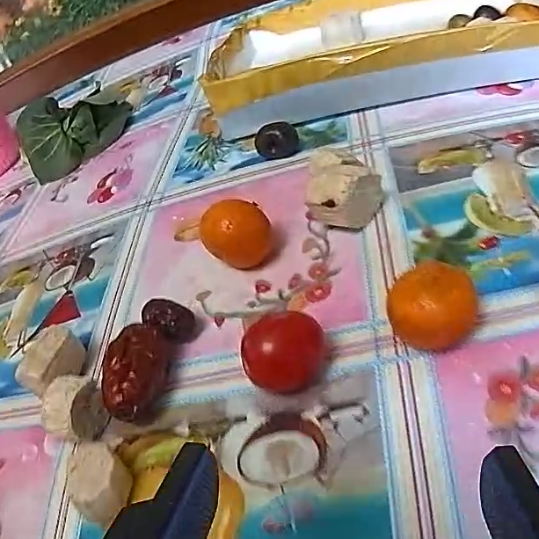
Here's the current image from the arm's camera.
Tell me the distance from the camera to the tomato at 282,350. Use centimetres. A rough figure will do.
19
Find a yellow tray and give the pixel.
417,58
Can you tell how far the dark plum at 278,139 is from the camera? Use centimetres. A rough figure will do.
32
